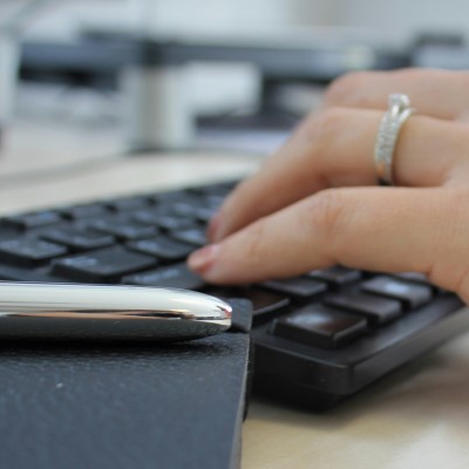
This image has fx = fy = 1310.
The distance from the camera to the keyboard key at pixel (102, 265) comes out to 30 centimeters.
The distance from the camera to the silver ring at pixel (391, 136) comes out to 33 centimeters.
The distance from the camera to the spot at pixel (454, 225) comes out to 30 centimeters.
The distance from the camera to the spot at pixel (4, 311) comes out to 24 centimeters.
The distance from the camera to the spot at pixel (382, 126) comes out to 34 centimeters.
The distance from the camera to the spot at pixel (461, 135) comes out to 33 centimeters.
